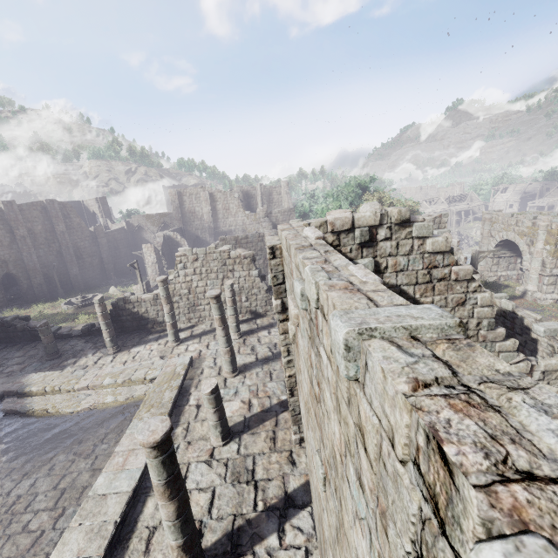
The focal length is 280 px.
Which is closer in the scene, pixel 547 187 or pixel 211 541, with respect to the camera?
pixel 211 541

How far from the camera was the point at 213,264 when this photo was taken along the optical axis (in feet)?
56.7

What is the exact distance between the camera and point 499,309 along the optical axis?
12.6 metres

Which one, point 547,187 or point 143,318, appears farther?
point 547,187

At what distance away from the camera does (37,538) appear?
23.8 feet

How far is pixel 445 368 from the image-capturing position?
138 centimetres

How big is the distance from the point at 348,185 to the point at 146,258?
34439mm

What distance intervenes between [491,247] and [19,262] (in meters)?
50.5

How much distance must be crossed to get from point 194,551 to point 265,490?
2.41 meters

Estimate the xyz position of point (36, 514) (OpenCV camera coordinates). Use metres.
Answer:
(-6.80, 6.60, 7.81)

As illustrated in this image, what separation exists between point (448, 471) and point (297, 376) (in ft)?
20.0

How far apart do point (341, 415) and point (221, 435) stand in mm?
7955

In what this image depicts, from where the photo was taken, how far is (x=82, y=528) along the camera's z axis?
6820 mm

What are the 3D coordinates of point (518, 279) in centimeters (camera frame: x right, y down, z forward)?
(2146, 4, 2502)

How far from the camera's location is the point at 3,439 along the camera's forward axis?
10594mm

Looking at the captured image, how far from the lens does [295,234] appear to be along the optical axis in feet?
19.2

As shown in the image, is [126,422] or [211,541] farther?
[126,422]

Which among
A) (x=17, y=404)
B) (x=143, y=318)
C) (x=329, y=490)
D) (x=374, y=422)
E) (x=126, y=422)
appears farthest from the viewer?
(x=143, y=318)

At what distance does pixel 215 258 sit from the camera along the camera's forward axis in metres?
17.1

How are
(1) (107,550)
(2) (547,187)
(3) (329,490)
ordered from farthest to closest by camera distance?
1. (2) (547,187)
2. (1) (107,550)
3. (3) (329,490)

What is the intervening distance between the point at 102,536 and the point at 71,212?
140 ft

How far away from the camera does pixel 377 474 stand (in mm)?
1569

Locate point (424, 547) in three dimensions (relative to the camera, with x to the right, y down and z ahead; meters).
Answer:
(0.57, 1.06, 1.10)
